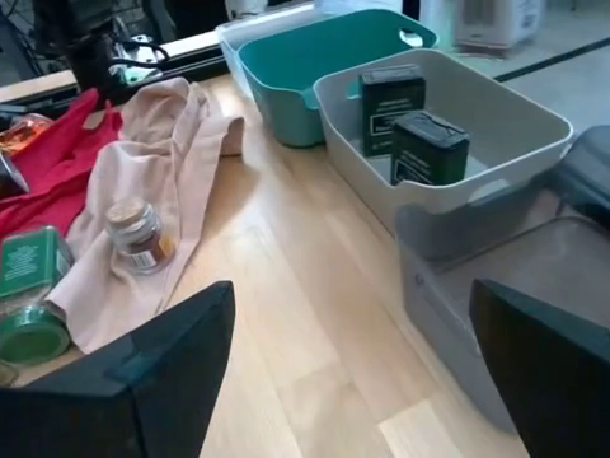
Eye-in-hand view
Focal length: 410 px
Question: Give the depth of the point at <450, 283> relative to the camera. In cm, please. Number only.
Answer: 31.0

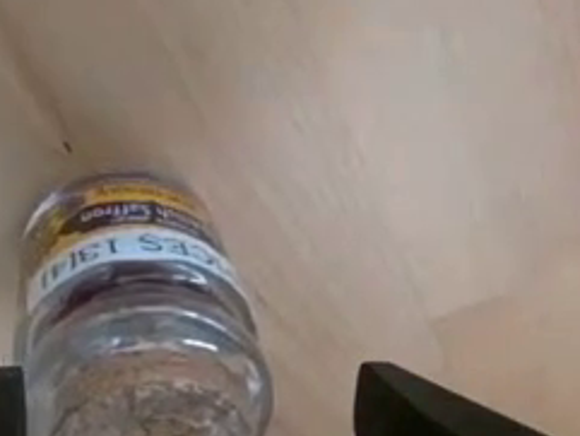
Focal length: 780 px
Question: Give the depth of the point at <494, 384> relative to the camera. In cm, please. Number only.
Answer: 19.8

